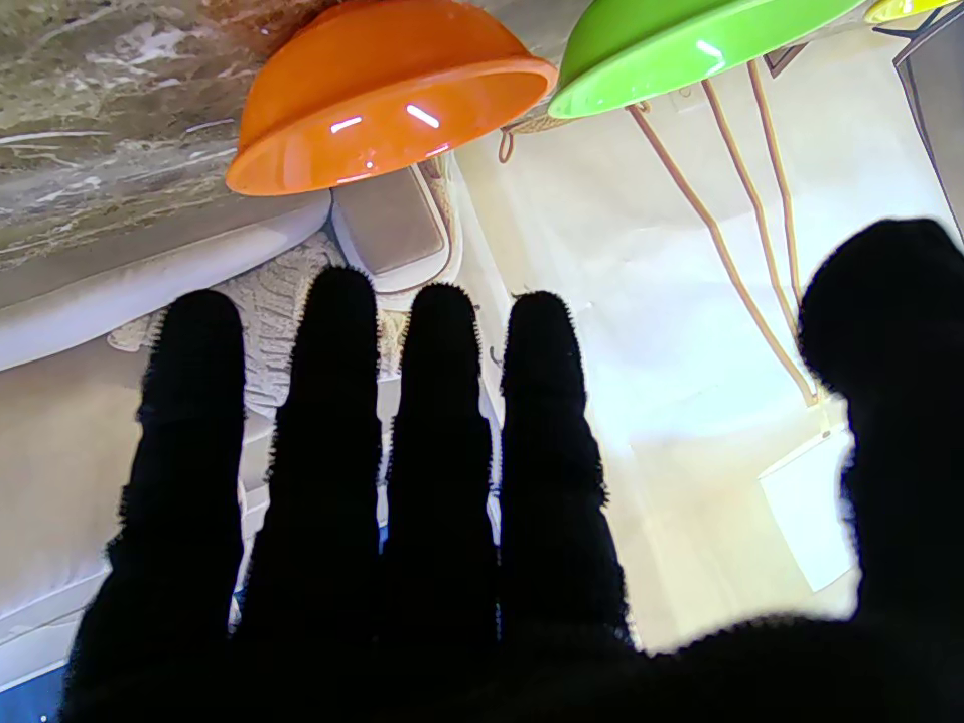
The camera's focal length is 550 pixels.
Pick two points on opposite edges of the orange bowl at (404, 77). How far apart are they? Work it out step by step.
Real span ≈ 10.7 cm
Edge pixels: (241, 122), (522, 44)
Apparent span = √((522 - 241)² + (122 - 44)²) = 292 px
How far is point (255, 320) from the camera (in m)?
0.52
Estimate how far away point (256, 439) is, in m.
0.50
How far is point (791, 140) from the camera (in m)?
0.70
